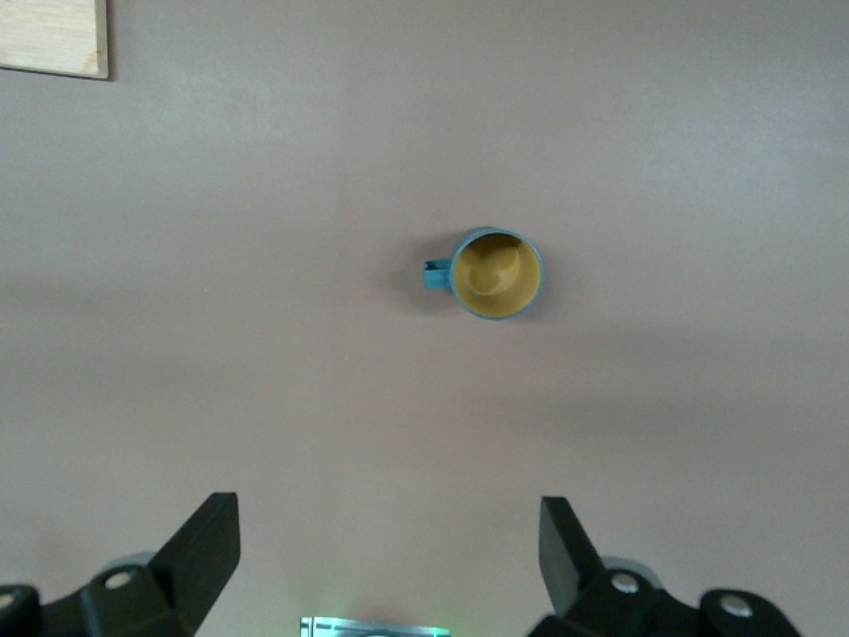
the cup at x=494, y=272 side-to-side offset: right: 8.5 cm
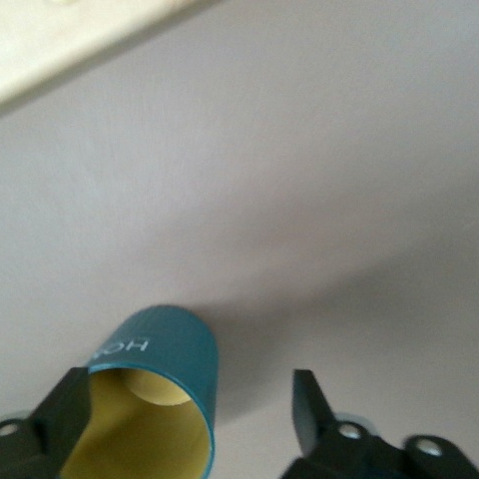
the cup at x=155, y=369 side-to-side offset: left: 1.9 cm
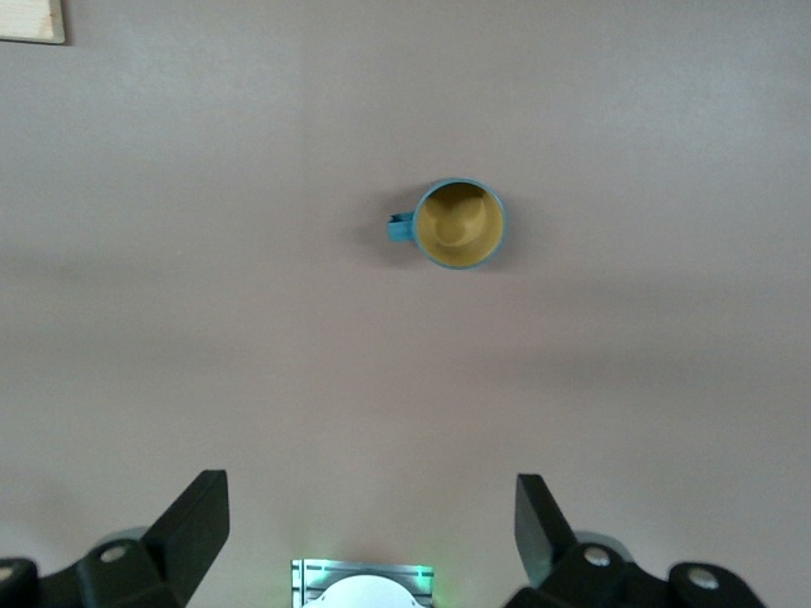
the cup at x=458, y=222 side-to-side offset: right: 6.8 cm
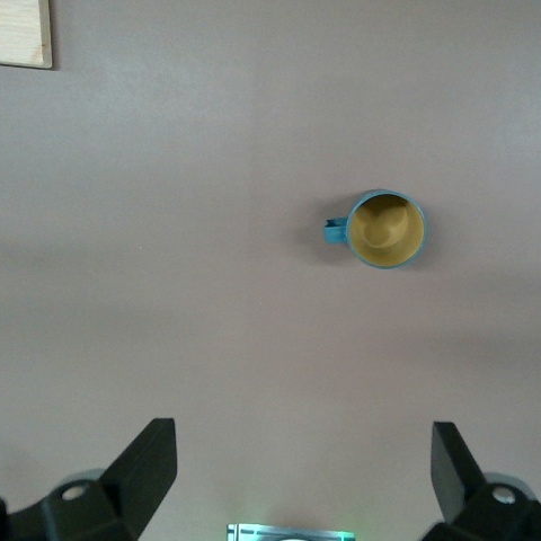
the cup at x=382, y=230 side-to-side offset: right: 7.2 cm
